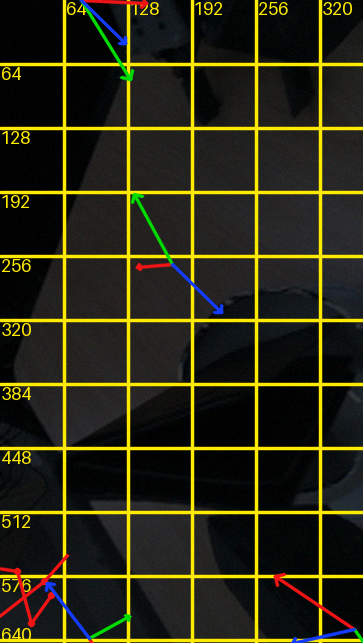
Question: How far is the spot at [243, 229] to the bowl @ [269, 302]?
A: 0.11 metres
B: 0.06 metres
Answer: A: 0.11 metres

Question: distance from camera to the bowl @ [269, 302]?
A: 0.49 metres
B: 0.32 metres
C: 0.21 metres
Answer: B: 0.32 metres

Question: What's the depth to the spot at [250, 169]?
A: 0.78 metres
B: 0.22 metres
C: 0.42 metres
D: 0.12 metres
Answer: C: 0.42 metres

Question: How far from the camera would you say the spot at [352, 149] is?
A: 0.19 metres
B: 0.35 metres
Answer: B: 0.35 metres

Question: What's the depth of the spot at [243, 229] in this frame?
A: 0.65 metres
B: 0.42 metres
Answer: B: 0.42 metres

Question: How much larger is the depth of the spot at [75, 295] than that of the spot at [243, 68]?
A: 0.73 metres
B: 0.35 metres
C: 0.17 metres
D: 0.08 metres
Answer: C: 0.17 metres

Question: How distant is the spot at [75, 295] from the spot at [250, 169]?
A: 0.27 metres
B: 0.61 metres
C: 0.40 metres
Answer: A: 0.27 metres

